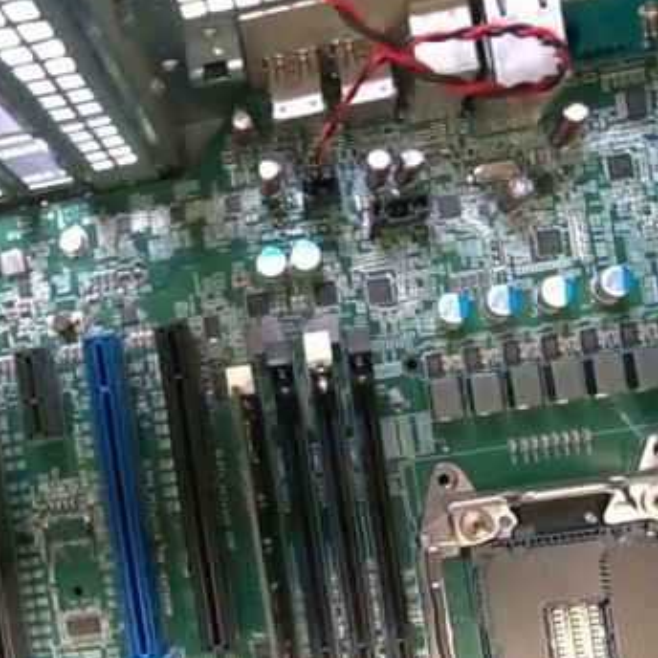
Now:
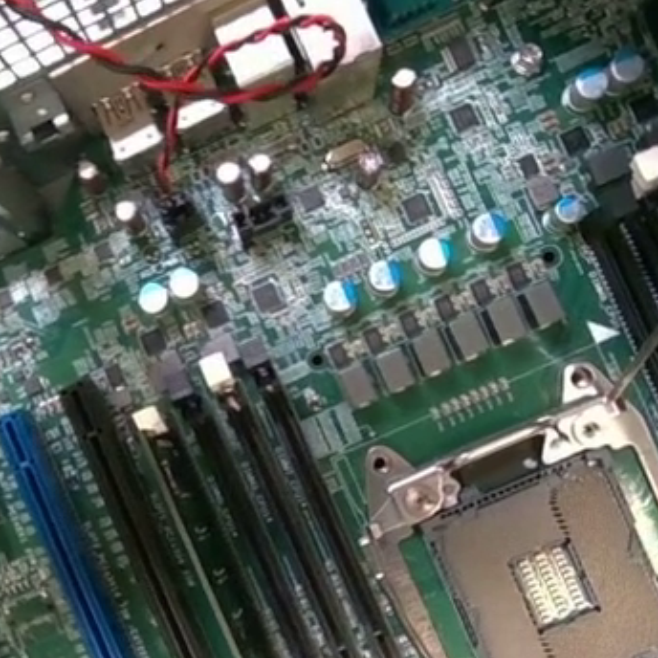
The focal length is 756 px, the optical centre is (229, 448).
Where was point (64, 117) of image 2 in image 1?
[238, 62]
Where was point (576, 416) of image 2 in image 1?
[649, 484]
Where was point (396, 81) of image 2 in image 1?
[568, 113]
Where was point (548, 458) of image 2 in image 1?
[609, 517]
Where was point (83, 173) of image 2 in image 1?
[237, 122]
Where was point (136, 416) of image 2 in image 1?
[229, 371]
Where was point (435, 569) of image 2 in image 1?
[471, 594]
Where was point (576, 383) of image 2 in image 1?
[657, 453]
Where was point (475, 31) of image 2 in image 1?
[655, 84]
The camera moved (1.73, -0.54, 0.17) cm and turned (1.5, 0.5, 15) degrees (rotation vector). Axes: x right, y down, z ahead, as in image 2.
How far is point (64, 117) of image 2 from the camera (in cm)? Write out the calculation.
Match in image 1: (238, 62)
Lens distortion: small
Without the rotation = (238, 62) rotated by (-1.5, -0.5, -15) degrees = (135, 98)
Disparity in x = 135 - 64 = 71 px
Pixels from centre = 135 - 229 = -94 px
Depth = (focal length * move right - pixels from centre * move ahead) / disparity = (756 * 1.73 - (-94) * 0.17) / 71 = (1307.88 - (-15.98)) / 71 = 1323.86 / 71 = 18.6 cm
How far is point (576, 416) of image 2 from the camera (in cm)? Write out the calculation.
Match in image 1: (649, 484)
Lens distortion: small
Without the rotation = (649, 484) rotated by (-1.5, -0.5, -15) degrees = (638, 395)
Disparity in x = 638 - 576 = 62 px
Pixels from centre = 638 - 229 = 409 px
Depth = (focal length * move right - pixels from centre * move ahead) / disparity = (756 * 1.73 - 409 * 0.17) / 62 = (1307.88 - 69.53) / 62 = 1238.35 / 62 = 20.0 cm
